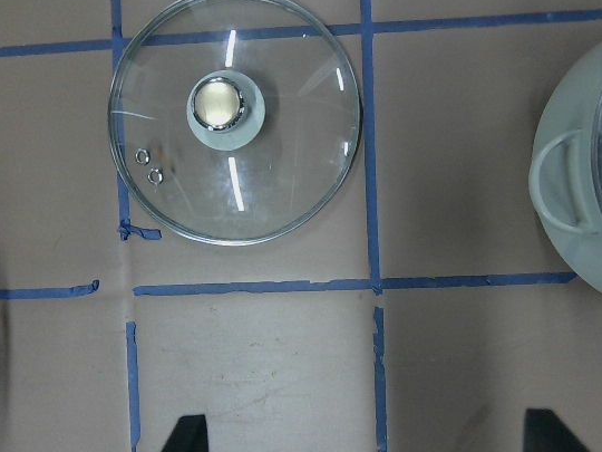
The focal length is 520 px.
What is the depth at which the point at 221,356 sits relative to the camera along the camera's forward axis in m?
0.495

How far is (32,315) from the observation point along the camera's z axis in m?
0.514

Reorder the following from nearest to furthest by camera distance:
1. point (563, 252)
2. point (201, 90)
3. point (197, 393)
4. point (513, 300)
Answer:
point (563, 252)
point (201, 90)
point (513, 300)
point (197, 393)

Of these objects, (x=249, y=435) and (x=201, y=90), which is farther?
(x=249, y=435)

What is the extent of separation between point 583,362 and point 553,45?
0.290m

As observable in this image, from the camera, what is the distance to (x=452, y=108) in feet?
1.541

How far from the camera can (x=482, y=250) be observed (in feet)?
1.535

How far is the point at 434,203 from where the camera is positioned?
472mm

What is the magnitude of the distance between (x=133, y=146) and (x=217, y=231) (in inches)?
4.52

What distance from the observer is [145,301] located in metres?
0.502

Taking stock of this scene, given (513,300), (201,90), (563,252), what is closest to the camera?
(563,252)

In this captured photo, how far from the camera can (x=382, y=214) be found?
18.80 inches

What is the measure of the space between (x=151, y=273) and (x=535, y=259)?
1.185ft

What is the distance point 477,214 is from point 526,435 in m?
0.350

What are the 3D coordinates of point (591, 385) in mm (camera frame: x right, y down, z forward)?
(267, 146, 459)

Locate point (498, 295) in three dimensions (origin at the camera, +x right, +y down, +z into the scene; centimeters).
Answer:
(18.2, 6.4, 46.7)

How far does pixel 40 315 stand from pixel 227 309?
18.6 centimetres

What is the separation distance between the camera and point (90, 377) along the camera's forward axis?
0.509 m

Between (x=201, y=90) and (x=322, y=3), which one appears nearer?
(x=201, y=90)

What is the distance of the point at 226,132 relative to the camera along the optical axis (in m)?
0.442

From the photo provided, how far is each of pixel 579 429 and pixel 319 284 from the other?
10.81 inches

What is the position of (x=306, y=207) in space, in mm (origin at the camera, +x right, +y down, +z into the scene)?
(5, -18, 485)

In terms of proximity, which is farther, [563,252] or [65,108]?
[65,108]
